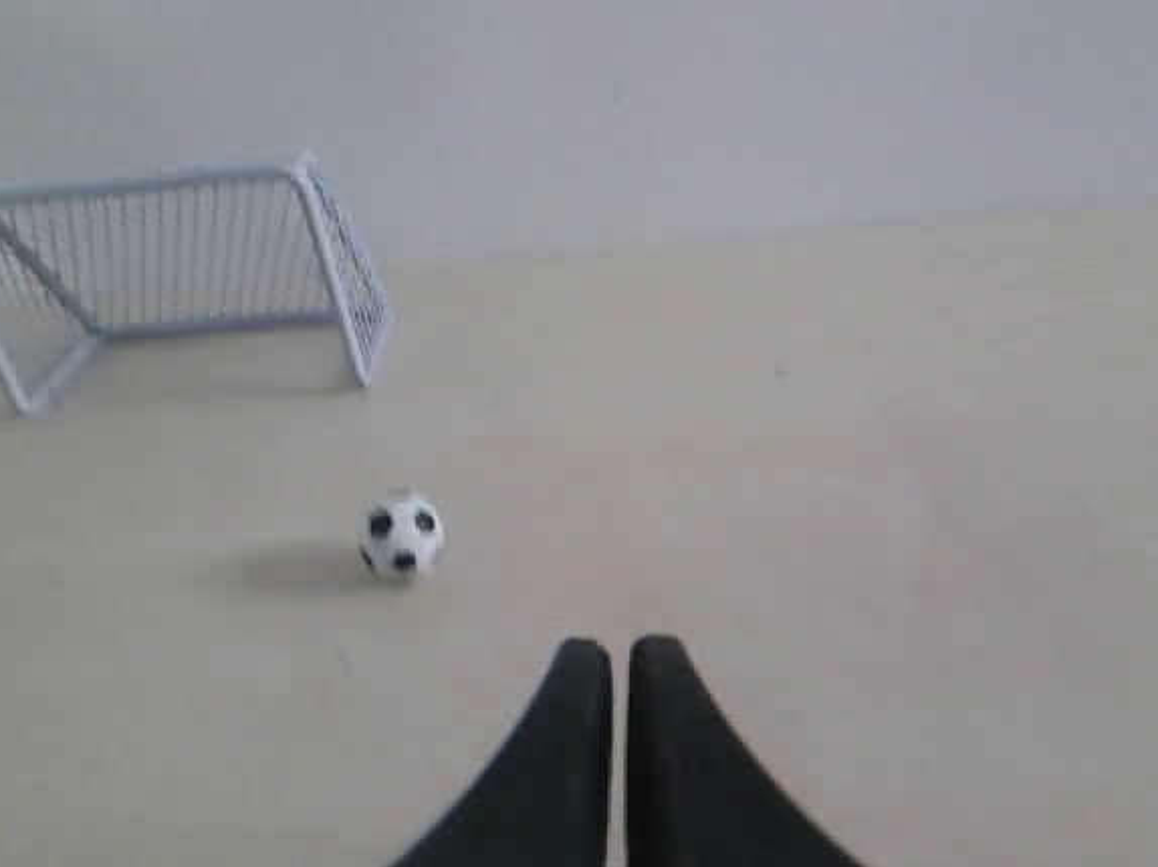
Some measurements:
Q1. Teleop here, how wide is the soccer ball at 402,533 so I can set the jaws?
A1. roughly 3.7 cm

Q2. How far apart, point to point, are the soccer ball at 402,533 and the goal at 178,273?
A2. The distance is about 34.1 cm.

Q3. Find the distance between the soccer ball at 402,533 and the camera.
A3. The camera is 41.5 cm from the soccer ball at 402,533.

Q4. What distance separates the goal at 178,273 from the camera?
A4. Around 65.1 cm.

